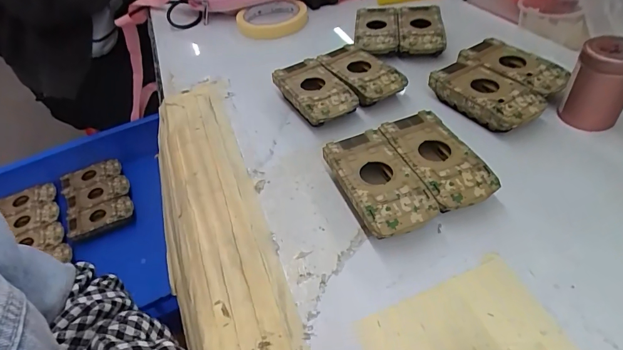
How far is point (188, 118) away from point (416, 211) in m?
0.250

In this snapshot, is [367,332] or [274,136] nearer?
[367,332]

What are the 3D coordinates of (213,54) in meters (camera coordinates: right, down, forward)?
(-0.150, -0.185, 0.593)

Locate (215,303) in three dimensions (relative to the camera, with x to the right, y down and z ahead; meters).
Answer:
(-0.062, 0.083, 0.249)

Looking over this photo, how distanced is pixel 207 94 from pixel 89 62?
1.875 ft

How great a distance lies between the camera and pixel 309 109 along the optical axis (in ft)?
1.169

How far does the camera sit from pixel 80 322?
0.253 metres

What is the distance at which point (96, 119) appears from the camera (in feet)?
3.022

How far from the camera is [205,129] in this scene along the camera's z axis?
38.1cm

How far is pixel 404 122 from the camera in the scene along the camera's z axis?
0.324m

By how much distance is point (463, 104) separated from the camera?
0.350 metres

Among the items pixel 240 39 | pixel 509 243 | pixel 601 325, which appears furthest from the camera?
pixel 240 39

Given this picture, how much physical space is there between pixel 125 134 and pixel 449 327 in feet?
2.094

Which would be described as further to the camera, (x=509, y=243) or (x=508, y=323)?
(x=509, y=243)

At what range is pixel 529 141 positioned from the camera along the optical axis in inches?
13.10

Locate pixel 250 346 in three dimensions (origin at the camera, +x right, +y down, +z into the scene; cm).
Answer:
(-3.6, 10.2, 23.1)

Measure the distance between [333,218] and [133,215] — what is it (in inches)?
17.47

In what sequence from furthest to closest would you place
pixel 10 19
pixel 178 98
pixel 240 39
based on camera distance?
pixel 10 19, pixel 240 39, pixel 178 98

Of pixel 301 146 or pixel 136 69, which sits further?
pixel 136 69

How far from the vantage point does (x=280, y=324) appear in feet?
0.780

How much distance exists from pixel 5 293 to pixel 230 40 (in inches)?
17.84

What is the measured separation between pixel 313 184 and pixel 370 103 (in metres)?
0.109

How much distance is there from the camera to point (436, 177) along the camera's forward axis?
280 mm
